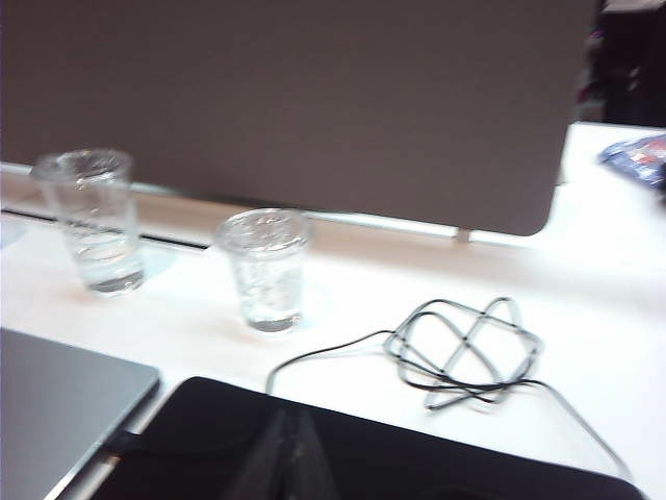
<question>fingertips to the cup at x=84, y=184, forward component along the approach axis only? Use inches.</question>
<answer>Estimated 14.1 in.</answer>
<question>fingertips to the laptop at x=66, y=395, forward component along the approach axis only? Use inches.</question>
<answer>Estimated 7.7 in.</answer>
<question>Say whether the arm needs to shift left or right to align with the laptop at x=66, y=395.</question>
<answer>Left, I think.</answer>
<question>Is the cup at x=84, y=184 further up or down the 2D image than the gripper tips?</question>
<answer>In the 2D image, the cup at x=84, y=184 appears further up.</answer>
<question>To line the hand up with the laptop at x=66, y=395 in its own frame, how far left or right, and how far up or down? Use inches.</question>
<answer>Go 8.4 in to the left and 8.6 in down.</answer>
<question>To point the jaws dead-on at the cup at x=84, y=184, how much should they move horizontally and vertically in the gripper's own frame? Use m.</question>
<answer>The sideways and vertical offset from the gripper's axis to the cup at x=84, y=184 is 0.245 m to the left and 0.107 m down.</answer>
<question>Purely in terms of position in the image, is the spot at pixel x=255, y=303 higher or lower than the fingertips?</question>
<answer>In the image, the spot at pixel x=255, y=303 appears higher than the fingertips.</answer>
